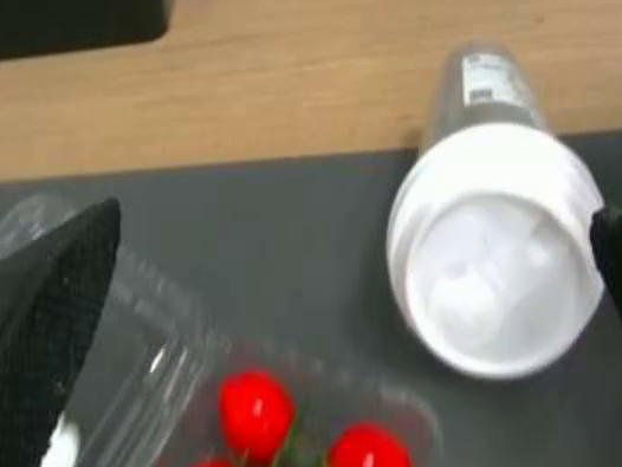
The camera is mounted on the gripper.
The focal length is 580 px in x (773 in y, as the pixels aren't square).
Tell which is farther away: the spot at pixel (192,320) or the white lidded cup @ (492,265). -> Farther: the spot at pixel (192,320)
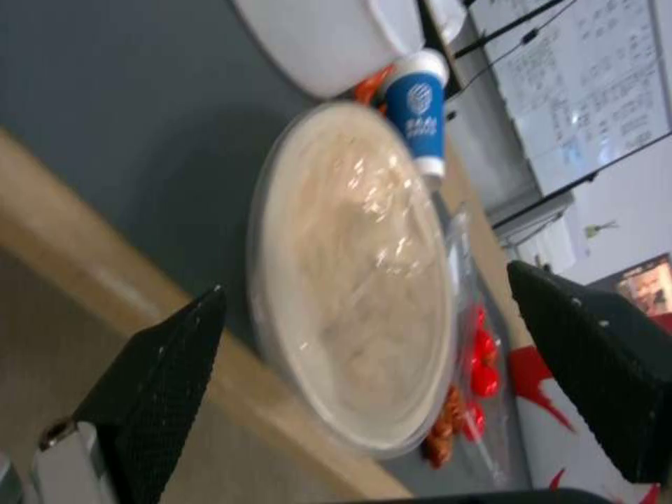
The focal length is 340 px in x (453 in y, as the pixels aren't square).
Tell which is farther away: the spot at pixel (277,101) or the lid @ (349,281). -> Farther: the spot at pixel (277,101)
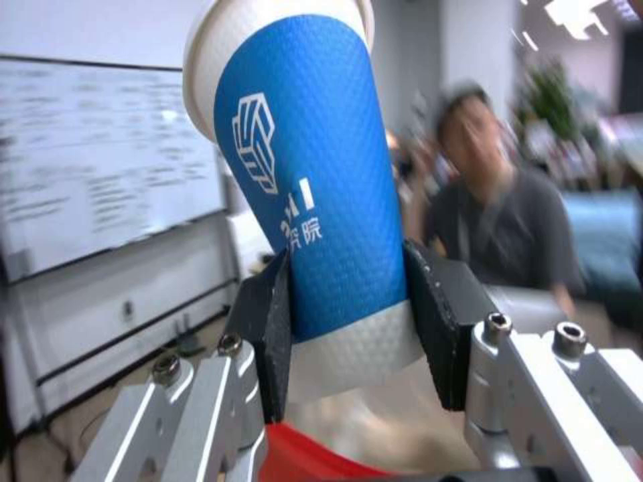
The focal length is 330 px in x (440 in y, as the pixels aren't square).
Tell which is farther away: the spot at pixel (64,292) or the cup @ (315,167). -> Farther: the spot at pixel (64,292)
